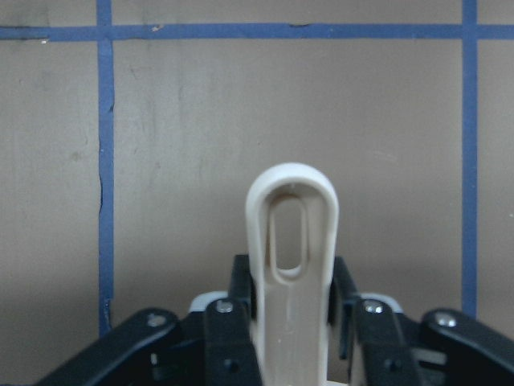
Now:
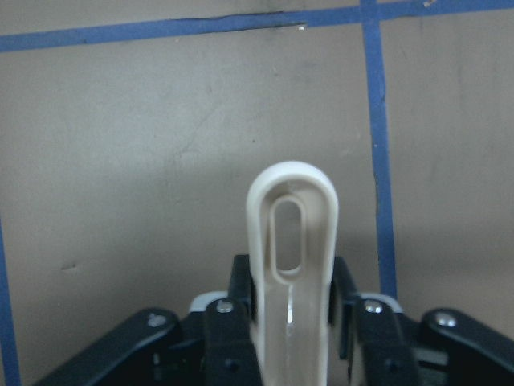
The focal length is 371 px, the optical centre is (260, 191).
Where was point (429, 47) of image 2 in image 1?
[155, 67]
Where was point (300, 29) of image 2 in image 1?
[43, 42]
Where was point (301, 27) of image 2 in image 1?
[44, 41]
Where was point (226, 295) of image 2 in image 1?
on the gripper
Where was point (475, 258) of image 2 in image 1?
[185, 259]
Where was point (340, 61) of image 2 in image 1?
[76, 73]
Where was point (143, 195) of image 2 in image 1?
out of view
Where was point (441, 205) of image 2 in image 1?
[157, 208]
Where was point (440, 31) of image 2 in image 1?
[166, 53]
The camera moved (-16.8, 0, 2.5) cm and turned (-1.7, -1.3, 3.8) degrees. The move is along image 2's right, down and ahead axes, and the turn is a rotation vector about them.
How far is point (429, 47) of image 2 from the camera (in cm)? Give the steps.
Match in image 1: (155, 67)
Lens distortion: small
Without the rotation = (155, 67) rotated by (1.7, 1.3, -3.8) degrees = (155, 63)
Shift in x = 155 − 429 = -274 px
Pixels from centre = 155 − 260 = -105 px
Depth = (focal length × move right − pixels from centre × move ahead) ÷ shift = (371 × (-16.8) − (-105) × 2.5) ÷ (-274) = (-6232.8 − (-262.5)) ÷ (-274) = -5970.3 ÷ (-274) = 21.8 cm
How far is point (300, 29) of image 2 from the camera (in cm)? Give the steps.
Match in image 1: (43, 42)
Lens distortion: small
Without the rotation = (43, 42) rotated by (1.7, 1.3, -3.8) degrees = (42, 46)
Shift in x = 42 − 300 = -258 px
Pixels from centre = 42 − 260 = -218 px
Depth = (focal length × move right − pixels from centre × move ahead) ÷ shift = (371 × (-16.8) − (-218) × 2.5) ÷ (-258) = (-6232.8 − (-545)) ÷ (-258) = -5687.8 ÷ (-258) = 22.0 cm
